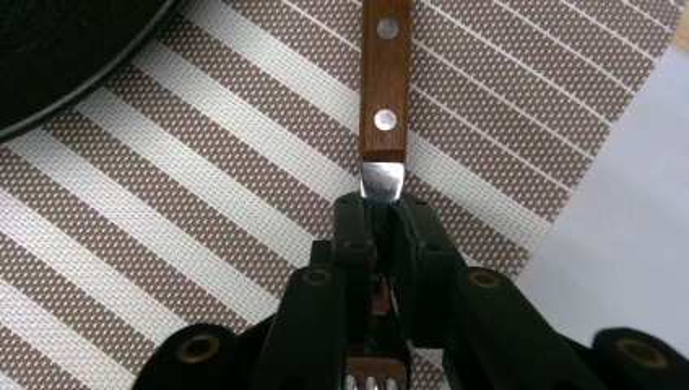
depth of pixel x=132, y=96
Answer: 11.6 cm
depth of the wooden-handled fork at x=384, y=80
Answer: 8.4 cm
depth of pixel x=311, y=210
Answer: 11.3 cm
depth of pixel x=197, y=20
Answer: 11.7 cm
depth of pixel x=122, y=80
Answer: 11.7 cm
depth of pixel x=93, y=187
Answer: 11.5 cm
